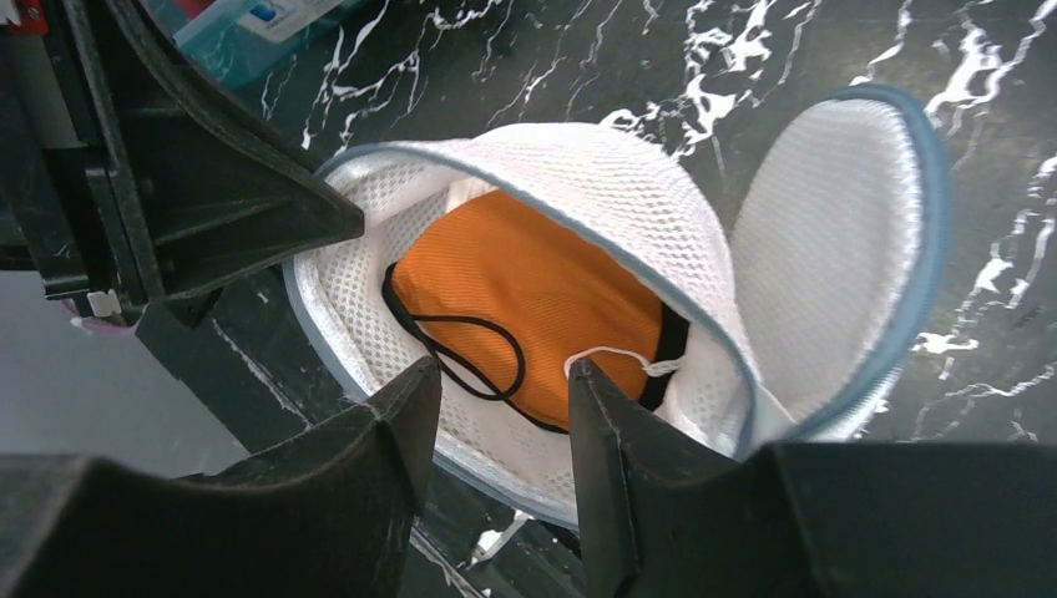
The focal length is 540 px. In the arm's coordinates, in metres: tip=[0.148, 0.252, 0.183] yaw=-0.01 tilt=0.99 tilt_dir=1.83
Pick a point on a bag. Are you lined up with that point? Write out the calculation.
Bag: at (651, 223)
Where the gripper would land, going straight down: (623, 352)
Error right in the image ≈ 0.036 m
Error up in the image ≈ 0.045 m
Image right, in the arm's axes = (cos(yaw), sin(yaw)) = (cos(-0.01), sin(-0.01)) = (1.000, -0.010)
Image up, in the arm's axes = (-sin(yaw), cos(yaw)) = (0.010, 1.000)
Move = error right * image right + error up * image up = 0.036 * (1.000, -0.010) + 0.045 * (0.010, 1.000) = (0.036, 0.045) m
Target = tip + move = (0.148, 0.252) + (0.036, 0.045) = (0.184, 0.297) m
Distance to move = sqrt(0.036^2 + 0.045^2) = 0.058 m
Lined up (within 0.02 m)? 0.058 >= 0.02, so no
